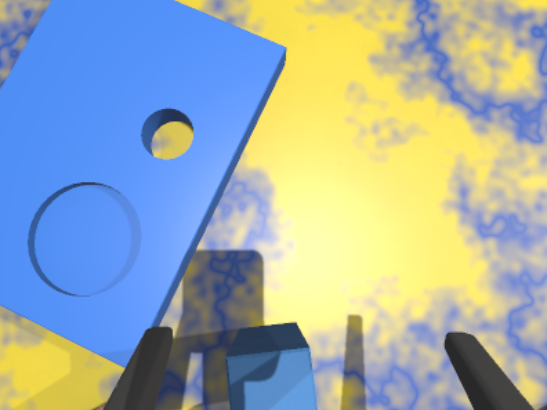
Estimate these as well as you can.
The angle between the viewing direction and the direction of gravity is 8°.
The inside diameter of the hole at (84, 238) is 4.8 cm.
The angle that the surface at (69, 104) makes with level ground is 0°.
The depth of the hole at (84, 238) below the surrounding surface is 0.6 cm.
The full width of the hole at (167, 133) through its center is 2.3 cm.
